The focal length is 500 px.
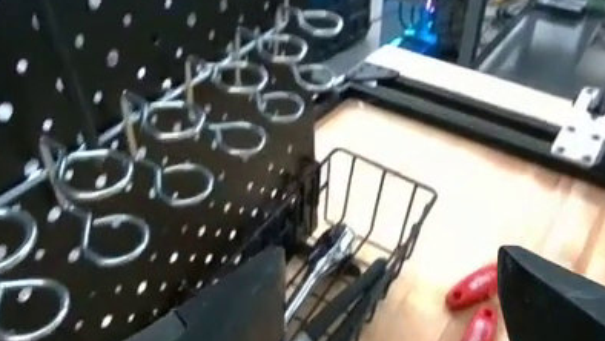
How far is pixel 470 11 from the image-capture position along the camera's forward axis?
1869 millimetres

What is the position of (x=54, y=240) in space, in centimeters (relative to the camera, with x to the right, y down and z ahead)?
(-10.6, 3.0, 22.4)

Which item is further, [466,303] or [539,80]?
[539,80]

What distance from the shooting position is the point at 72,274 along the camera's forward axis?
0.784 feet

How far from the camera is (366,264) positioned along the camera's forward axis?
44.9cm

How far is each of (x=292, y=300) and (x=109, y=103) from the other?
227 mm

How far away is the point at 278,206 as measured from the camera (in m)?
0.401

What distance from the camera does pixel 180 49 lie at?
0.260 meters

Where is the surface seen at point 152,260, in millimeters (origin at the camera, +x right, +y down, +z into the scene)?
(-83, 51, 288)

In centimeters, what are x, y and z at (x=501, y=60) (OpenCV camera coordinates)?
(102.5, -56.6, 248.1)

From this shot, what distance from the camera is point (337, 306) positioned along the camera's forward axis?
0.387 meters

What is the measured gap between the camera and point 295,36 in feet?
1.087

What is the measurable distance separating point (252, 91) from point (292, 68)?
0.129 feet

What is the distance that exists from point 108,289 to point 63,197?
6.6 centimetres

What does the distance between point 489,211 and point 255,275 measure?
0.483 metres

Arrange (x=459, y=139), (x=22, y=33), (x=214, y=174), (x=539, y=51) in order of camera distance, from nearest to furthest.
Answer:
(x=22, y=33) → (x=214, y=174) → (x=459, y=139) → (x=539, y=51)

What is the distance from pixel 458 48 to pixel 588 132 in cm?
168.4

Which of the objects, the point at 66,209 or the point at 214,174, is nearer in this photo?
the point at 66,209

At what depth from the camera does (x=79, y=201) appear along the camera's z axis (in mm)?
228

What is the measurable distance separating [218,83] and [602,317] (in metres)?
0.244

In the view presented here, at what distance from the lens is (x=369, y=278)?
0.410m

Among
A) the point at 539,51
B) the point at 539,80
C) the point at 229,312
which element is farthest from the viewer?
the point at 539,51

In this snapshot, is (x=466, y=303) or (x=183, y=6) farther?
(x=466, y=303)
